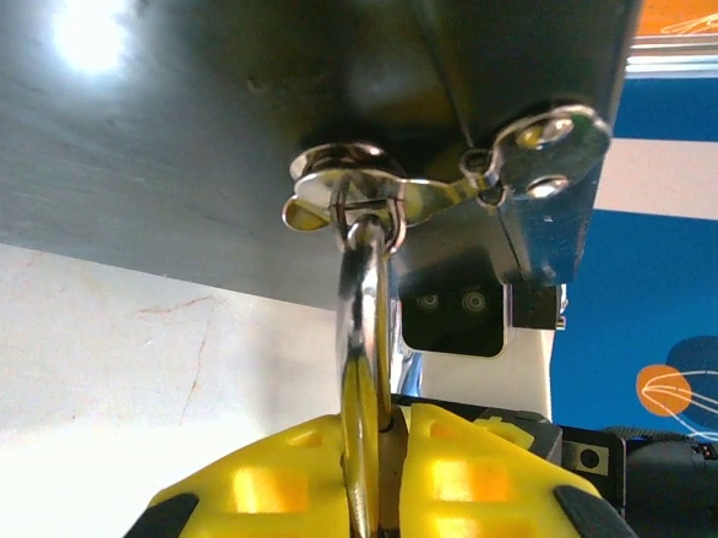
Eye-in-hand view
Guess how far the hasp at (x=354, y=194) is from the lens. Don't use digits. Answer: seven centimetres
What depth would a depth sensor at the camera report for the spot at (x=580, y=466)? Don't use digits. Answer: sixteen centimetres
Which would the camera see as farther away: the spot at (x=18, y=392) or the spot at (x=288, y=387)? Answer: the spot at (x=288, y=387)
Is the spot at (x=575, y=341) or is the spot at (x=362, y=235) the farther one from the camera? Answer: the spot at (x=575, y=341)
